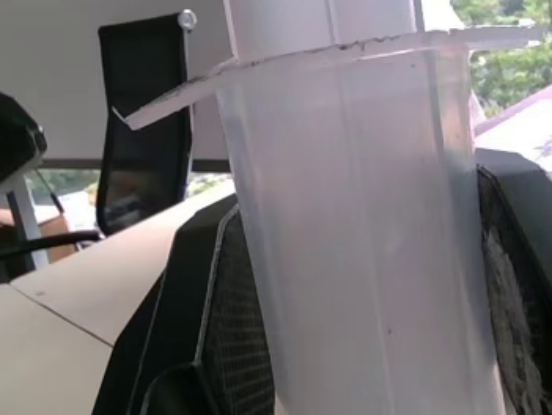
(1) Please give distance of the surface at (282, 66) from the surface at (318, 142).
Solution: 10 mm
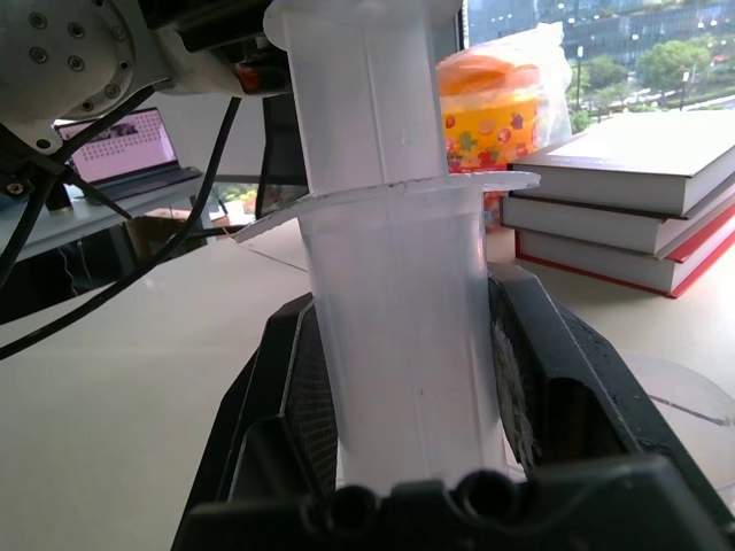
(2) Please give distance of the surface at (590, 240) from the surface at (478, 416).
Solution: 342 mm
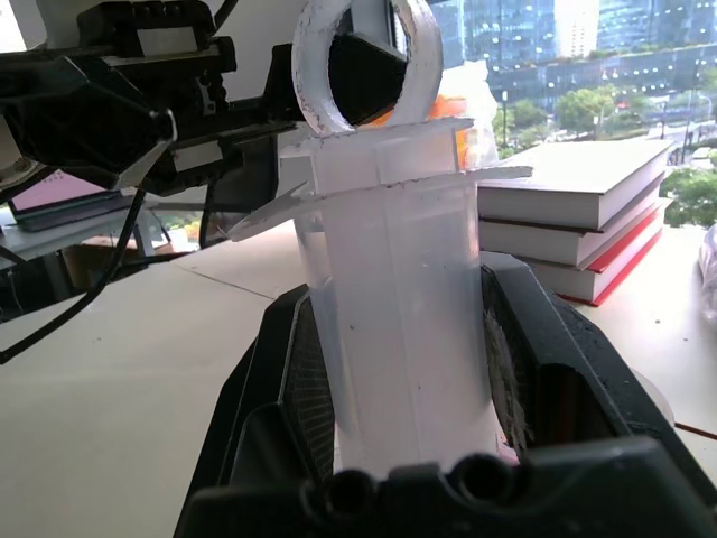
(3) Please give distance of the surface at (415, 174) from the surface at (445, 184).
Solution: 5 mm
